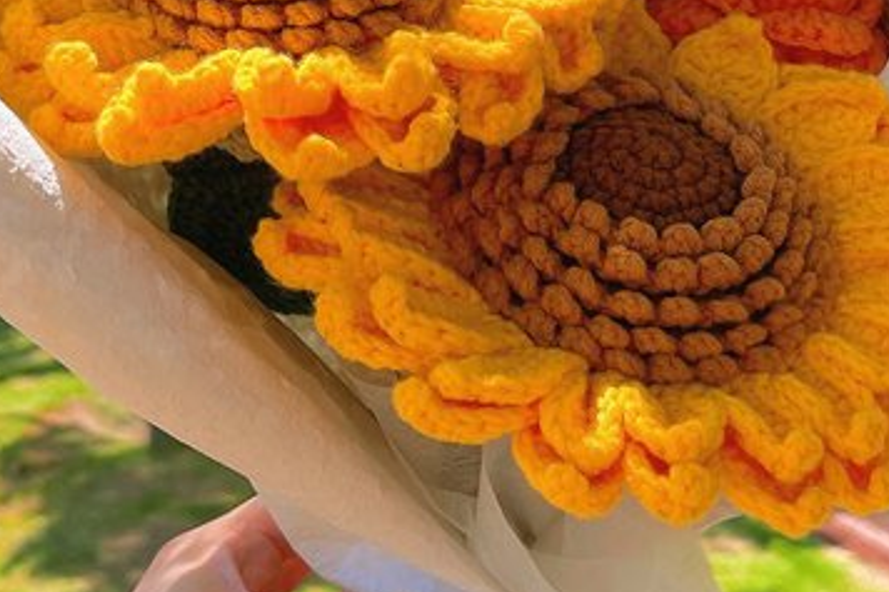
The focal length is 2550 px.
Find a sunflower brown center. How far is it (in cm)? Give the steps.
Pixel: (640, 236)
Endpoints: (435, 176), (830, 291)
Size in pixels = √((830 − 435)² + (291 − 176)²) = 411 px
True size ≈ 7.6 cm
Depth = focal length × true size ÷ size in pixels = 2550 × 7.6 ÷ 411 = 47.2 cm
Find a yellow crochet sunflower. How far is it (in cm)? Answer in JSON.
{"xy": [670, 283], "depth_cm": 46.4}
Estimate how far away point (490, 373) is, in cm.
45.7
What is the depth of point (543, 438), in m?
0.46
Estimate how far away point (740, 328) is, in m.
0.47
